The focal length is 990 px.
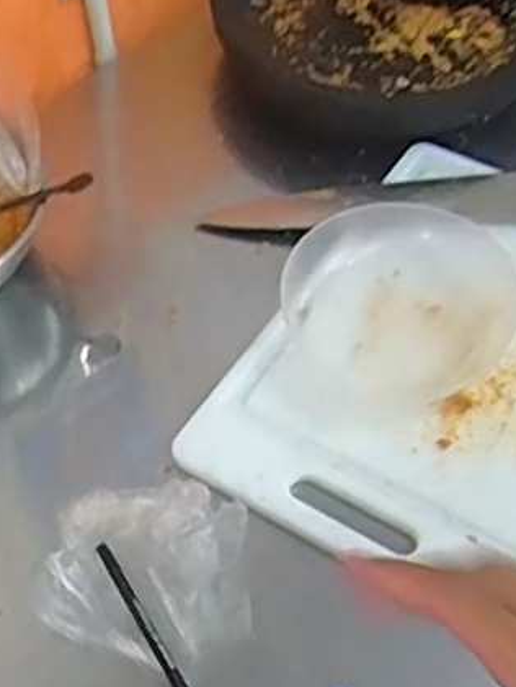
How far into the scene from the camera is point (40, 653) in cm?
56.8

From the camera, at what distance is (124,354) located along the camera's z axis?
0.70 meters

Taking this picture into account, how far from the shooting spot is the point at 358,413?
0.65m

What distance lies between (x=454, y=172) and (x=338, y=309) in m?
0.17

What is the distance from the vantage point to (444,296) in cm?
70.2

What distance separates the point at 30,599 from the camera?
0.57 m

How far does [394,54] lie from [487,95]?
8.6 cm

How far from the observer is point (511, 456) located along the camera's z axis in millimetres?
633

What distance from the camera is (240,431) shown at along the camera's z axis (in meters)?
0.64

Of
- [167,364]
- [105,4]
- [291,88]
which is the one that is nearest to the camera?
[167,364]

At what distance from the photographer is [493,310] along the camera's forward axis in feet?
2.28

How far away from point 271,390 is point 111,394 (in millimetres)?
118

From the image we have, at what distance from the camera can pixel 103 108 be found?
985 mm

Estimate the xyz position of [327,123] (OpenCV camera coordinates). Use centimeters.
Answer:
(5.5, -17.6, 81.8)

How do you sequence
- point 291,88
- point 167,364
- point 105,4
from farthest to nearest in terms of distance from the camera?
point 105,4 → point 291,88 → point 167,364

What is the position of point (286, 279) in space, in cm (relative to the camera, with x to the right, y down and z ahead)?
(1.9, -4.3, 68.4)

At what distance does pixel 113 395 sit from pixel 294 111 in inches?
11.52

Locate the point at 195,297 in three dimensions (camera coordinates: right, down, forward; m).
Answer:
(-0.046, -0.032, 0.721)

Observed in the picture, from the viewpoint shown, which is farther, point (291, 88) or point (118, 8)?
point (118, 8)

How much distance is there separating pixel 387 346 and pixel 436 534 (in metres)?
0.14

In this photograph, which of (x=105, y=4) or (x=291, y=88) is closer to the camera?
(x=291, y=88)

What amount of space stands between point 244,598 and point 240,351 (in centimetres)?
17.4

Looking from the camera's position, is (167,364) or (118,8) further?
(118,8)
